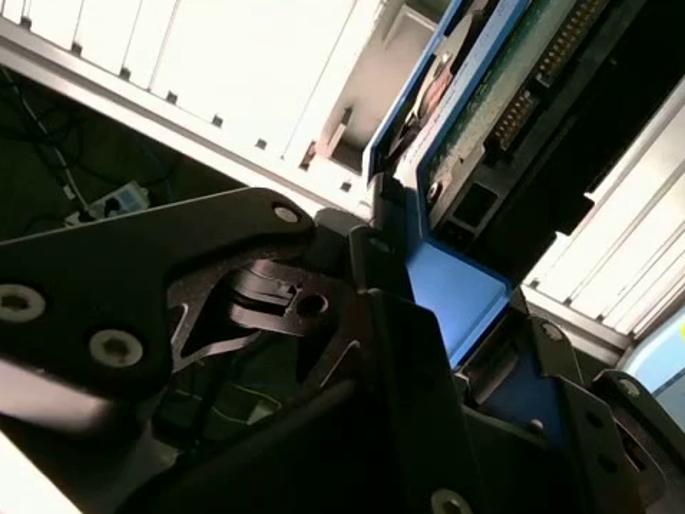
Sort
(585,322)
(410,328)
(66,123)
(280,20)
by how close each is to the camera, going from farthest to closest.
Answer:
1. (66,123)
2. (585,322)
3. (280,20)
4. (410,328)

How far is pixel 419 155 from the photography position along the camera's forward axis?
0.17m

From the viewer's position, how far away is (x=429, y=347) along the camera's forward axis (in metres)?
0.09

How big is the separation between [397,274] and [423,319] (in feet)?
0.06

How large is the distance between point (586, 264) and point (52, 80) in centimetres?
48.0

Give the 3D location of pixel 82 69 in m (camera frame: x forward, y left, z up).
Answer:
(0.468, 0.205, 0.148)

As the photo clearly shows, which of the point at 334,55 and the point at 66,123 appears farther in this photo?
the point at 66,123

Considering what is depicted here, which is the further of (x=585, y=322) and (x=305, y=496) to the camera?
(x=585, y=322)

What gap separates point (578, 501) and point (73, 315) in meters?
0.07

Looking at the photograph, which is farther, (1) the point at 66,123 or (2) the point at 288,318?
(1) the point at 66,123

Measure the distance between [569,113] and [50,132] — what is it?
1508 mm

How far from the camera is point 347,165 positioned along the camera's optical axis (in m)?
0.44

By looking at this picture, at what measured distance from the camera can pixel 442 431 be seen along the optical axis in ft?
0.25

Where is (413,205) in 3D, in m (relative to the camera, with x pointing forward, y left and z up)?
(0.143, -0.018, 0.013)

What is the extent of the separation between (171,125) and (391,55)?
7.61 inches

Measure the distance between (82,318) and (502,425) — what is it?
65mm

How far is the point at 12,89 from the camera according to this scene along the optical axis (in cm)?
136.2

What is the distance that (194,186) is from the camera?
4.689 ft

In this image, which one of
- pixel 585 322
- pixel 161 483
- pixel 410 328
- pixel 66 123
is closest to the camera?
pixel 161 483

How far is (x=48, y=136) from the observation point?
140.6 centimetres

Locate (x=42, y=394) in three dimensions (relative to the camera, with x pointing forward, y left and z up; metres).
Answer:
(0.065, 0.034, -0.015)

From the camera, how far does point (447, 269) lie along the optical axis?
0.12 meters

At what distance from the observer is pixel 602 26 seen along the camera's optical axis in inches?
4.21
